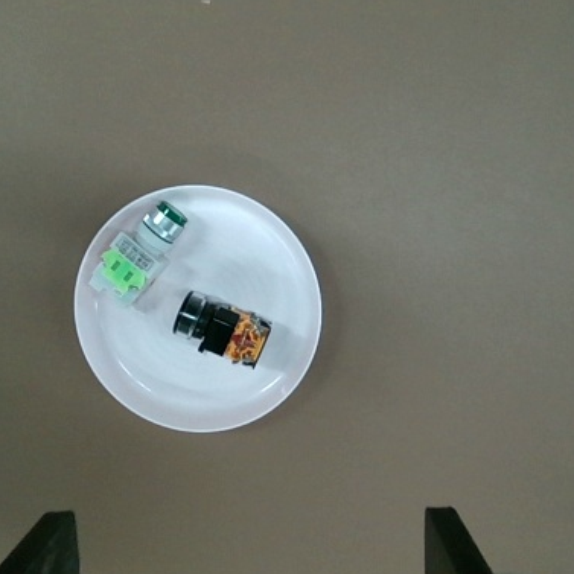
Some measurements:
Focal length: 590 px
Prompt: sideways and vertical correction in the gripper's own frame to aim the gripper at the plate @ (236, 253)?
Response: The alignment correction needed for the plate @ (236, 253) in gripper coordinates is 2.6 cm to the left and 6.6 cm up.

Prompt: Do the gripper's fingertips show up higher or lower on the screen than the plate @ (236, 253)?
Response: In the picture, the gripper's fingertips appear lower than the plate @ (236, 253).

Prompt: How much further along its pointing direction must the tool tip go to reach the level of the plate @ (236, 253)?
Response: For the fingertips to be even with the plate @ (236, 253), the arm must advance 28.7 cm.

